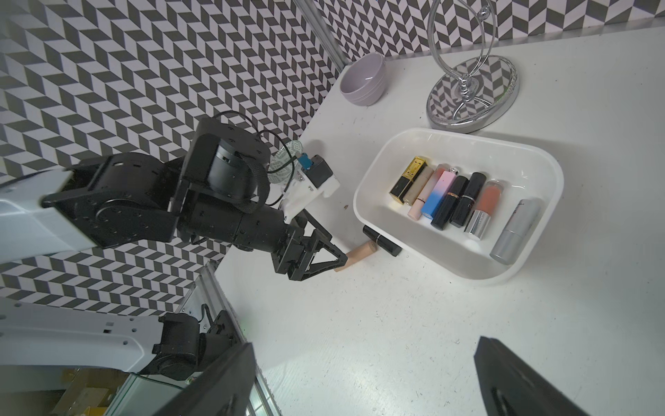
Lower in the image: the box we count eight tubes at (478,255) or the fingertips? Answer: the fingertips
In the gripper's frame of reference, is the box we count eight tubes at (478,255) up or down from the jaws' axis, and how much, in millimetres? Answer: down 87 millimetres
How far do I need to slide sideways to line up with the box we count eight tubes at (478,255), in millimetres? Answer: right 163 millimetres
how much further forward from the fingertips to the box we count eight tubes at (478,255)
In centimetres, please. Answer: 18.9 centimetres
